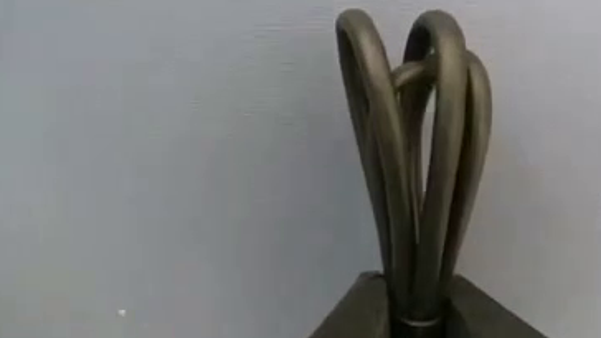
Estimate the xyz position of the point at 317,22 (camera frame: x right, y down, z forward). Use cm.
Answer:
(0.4, -2.9, 10.9)

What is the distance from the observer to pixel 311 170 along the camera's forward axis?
11.8 cm

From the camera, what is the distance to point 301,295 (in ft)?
0.415

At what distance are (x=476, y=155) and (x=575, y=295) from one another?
0.063 meters

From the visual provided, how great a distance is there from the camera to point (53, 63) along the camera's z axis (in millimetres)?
114

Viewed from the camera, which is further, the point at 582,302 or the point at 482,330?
the point at 582,302

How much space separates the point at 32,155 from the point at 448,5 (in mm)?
91

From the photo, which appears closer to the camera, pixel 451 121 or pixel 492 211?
pixel 451 121

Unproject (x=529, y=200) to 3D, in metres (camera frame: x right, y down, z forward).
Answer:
(0.053, 0.007, 0.118)

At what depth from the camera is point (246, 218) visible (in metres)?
0.121

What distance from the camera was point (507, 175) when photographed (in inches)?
4.59

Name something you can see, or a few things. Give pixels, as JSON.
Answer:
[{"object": "black cable", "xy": [413, 149]}]

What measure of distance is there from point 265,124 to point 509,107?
0.053 meters

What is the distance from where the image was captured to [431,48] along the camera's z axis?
0.312ft

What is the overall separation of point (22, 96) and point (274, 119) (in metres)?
0.051

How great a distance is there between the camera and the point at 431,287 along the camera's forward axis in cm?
8.8

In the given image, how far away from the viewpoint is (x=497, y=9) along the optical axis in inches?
4.22

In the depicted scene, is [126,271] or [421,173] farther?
[126,271]
